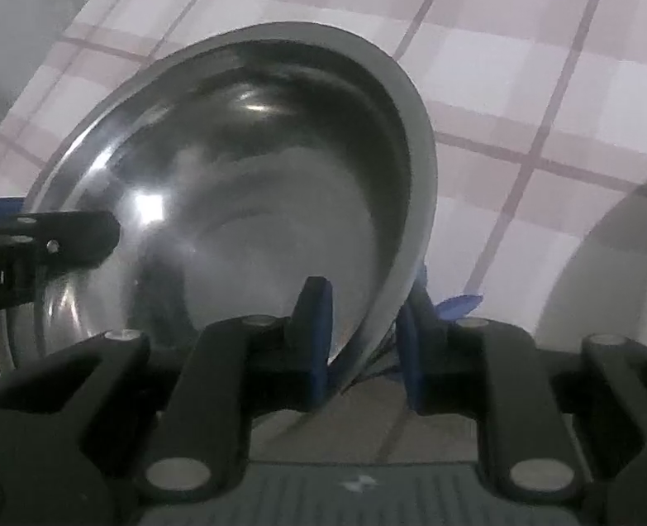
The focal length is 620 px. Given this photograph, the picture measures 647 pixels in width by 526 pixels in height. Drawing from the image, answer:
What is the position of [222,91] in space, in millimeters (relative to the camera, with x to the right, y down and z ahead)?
(-32, -54, 188)

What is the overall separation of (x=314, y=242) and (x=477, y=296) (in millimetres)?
59

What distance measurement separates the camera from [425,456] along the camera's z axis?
0.18 m

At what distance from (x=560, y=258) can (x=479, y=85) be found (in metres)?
0.08

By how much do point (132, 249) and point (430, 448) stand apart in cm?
11.2

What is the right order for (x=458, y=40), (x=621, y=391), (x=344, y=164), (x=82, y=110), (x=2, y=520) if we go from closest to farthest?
(x=2, y=520), (x=621, y=391), (x=344, y=164), (x=458, y=40), (x=82, y=110)

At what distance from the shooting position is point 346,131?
171 mm

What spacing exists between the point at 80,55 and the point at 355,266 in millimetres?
280

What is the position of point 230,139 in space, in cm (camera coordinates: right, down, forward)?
(-3.0, -3.8, 19.0)

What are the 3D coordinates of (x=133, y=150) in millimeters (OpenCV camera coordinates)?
(-64, -36, 197)

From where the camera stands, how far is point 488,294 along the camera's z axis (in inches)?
7.65

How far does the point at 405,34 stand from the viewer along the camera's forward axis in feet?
0.83

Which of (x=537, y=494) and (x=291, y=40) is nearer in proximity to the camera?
(x=537, y=494)

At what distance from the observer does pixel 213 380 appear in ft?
0.27

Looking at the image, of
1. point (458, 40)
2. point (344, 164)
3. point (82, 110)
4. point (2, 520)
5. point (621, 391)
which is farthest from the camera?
point (82, 110)

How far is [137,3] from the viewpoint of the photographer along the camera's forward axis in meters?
0.35

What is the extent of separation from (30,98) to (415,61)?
25.7 centimetres

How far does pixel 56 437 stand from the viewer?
64mm

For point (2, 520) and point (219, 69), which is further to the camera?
point (219, 69)

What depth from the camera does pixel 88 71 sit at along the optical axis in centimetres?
34.1

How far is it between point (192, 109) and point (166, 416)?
139mm

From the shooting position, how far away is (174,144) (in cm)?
19.5
